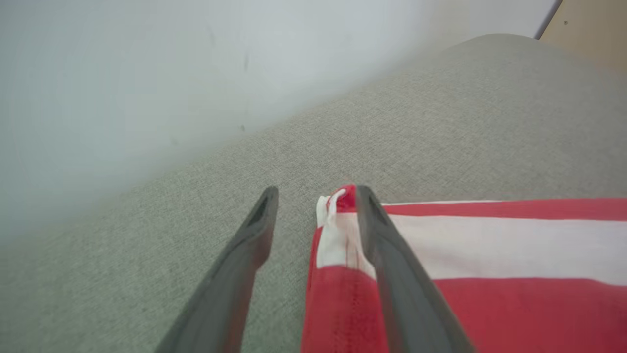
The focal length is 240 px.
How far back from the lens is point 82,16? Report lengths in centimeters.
Approximately 19.9 cm.
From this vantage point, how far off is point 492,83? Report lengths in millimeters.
I'd estimate 283 mm.
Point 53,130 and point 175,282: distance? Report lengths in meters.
Approximately 0.257 m.
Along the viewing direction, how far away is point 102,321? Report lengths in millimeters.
It's 107 mm away.
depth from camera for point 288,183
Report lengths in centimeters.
I'd estimate 16.9 cm.
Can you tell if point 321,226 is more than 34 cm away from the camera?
No.
